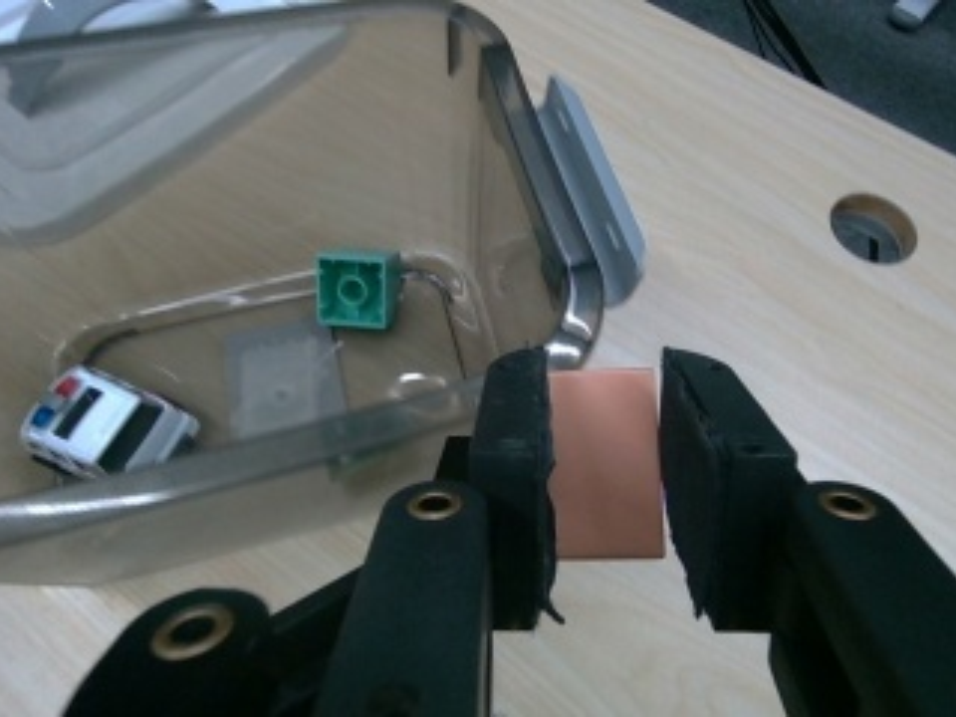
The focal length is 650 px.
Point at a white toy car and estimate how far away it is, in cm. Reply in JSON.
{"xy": [103, 422], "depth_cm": 24.2}
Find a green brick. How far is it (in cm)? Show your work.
Pixel: (357, 288)
Edge pixels: (318, 291), (398, 291)
Size in pixels = 398 - 318 = 80 px
Physical size ≈ 3.6 cm
Distance from the camera = focal length × physical size / size in pixels = 650 × 3.6 / 80 = 29.2 cm
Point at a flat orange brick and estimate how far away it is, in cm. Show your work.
Pixel: (607, 464)
Edge pixels: (601, 368), (609, 557)
Size in pixels = √((609 - 601)² + (557 - 368)²) = 189 px
Physical size ≈ 3.1 cm
Distance from the camera = focal length × physical size / size in pixels = 650 × 3.1 / 189 = 10.7 cm
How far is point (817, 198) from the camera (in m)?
0.373
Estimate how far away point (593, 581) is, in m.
0.270
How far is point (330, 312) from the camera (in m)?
0.300
